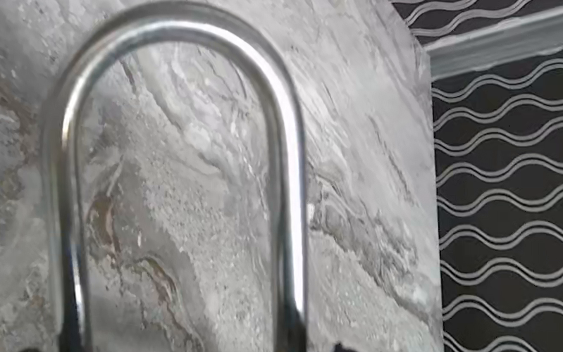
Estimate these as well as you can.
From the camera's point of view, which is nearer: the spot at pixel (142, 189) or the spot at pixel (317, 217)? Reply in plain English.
The spot at pixel (142, 189) is closer to the camera.
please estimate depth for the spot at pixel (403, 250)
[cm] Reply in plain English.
About 54.3 cm from the camera.
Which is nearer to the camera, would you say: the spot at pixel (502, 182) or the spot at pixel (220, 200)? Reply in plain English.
Should be the spot at pixel (220, 200).
